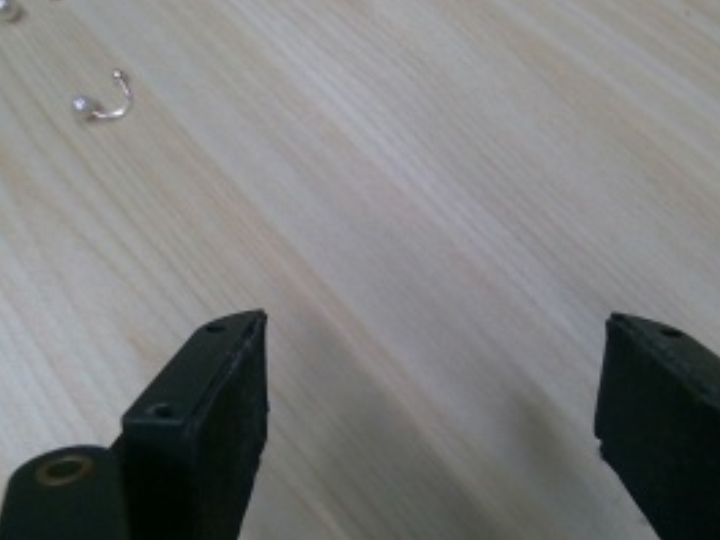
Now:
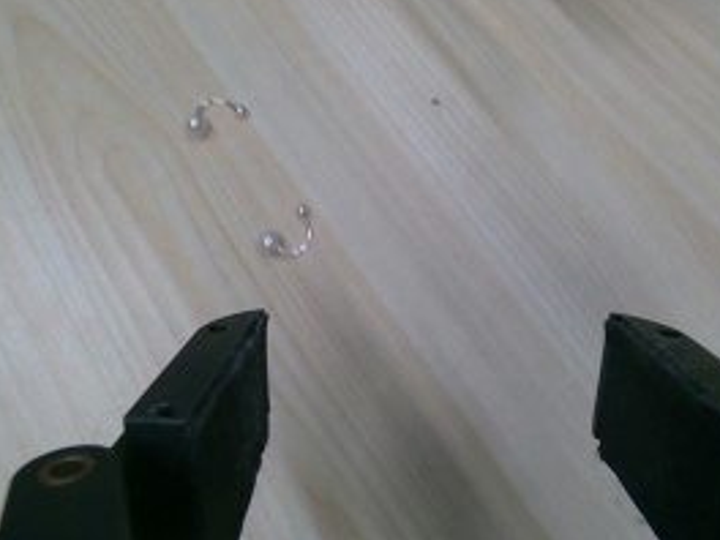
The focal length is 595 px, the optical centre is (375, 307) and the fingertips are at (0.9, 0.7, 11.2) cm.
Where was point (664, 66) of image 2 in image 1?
out of view
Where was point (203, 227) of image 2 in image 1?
[16, 104]
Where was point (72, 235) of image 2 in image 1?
out of view
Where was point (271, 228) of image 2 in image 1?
[85, 94]
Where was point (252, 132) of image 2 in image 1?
[65, 11]
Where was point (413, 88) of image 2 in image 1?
out of view
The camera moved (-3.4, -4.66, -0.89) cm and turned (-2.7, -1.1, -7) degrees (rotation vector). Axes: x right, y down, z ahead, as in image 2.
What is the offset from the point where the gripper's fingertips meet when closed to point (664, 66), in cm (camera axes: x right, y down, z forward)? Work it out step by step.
Match in image 1: out of view, so can't triangulate
Depth ≈ 16.4 cm
Right of the camera = (x - centre x) · depth / focal length = (664 - 375) · 16.4 / 595 = 8.0 cm
Down from the camera = (y - centre y) · depth / focal length = (66 - 307) · 16.4 / 595 = -6.6 cm
From the fingertips = (right, down, depth) - fingertips = (8.0, -6.6, 16.4) - (0.9, 0.7, 11.2) = (7.1, -7.3, 5.2) cm
Between the fingers? no
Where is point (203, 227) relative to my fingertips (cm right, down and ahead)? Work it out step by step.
Match in image 1: (16, 104)
Lens distortion: small
Corrected for the turn = (16, 104) rotated by (2.7, 1.1, 7) degrees = (54, 32)
Parallax in y = 32 - 227 = -195 px
Pixels from centre = 32 - 307 = -275 px
Depth = (focal length · move down - pixels from centre · move ahead) / parallax = (595 · (-4.66) - (-275) · (-0.89)) / (-195) = (-2772.7 - 244.75) / (-195) = -3017.45 / (-195) = 15.5 cm
Right of the camera = (x - centre x) · depth / focal length = (203 - 375) · 15.5 / 595 = -4.5 cm
Down from the camera = (y - centre y) · depth / focal length = (227 - 307) · 15.5 / 595 = -2.1 cm
From the fingertips = (right, down, depth) - fingertips = (-4.5, -2.1, 15.5) - (0.9, 0.7, 11.2) = (-5.4, -2.8, 4.3) cm
Between the fingers? no
